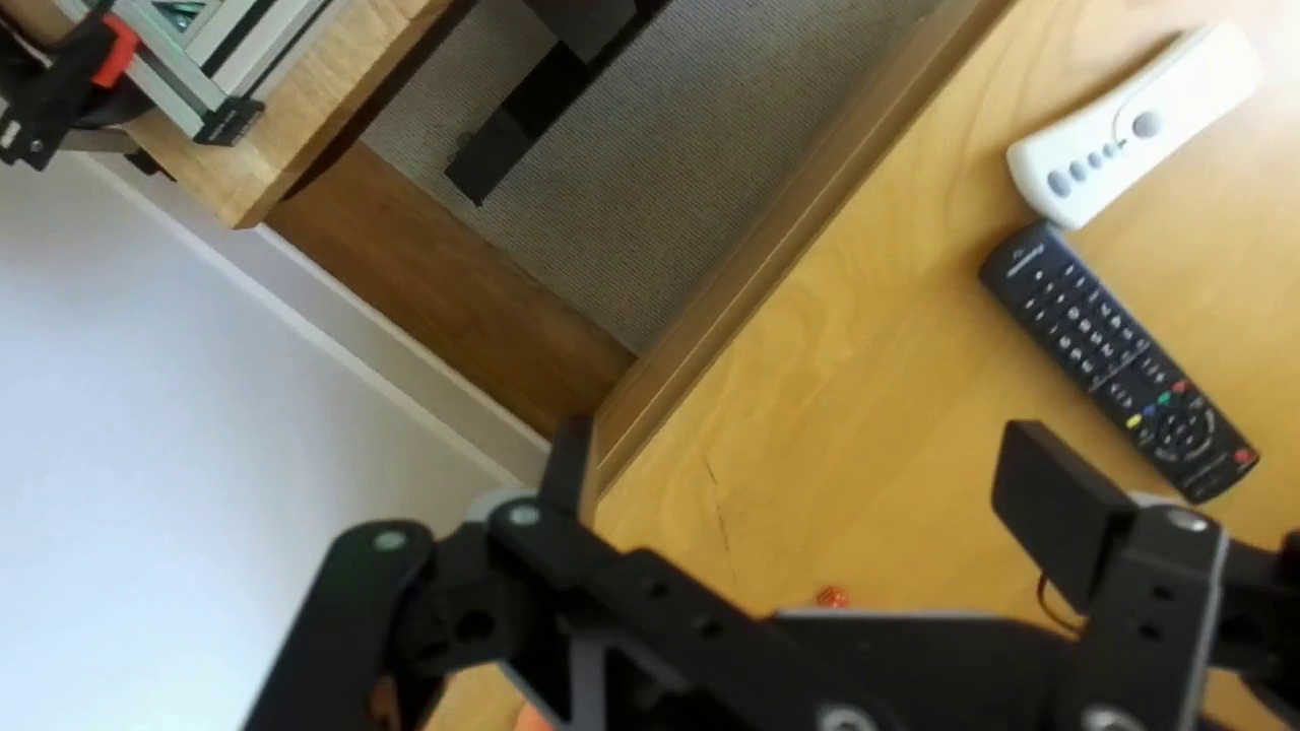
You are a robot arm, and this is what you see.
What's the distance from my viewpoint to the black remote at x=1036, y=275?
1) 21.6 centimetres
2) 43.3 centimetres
2
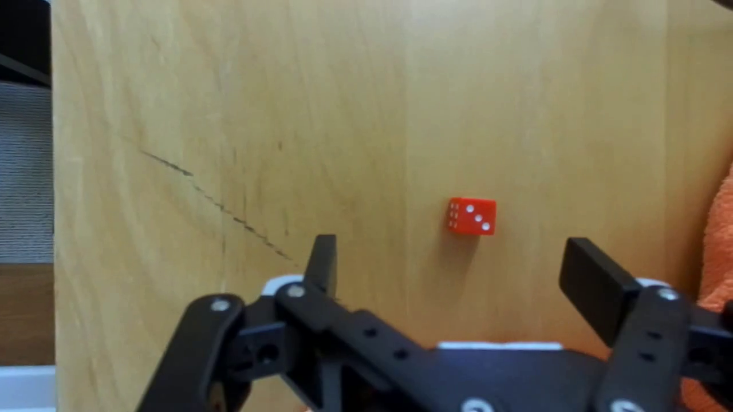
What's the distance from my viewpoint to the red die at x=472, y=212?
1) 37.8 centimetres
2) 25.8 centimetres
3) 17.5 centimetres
3
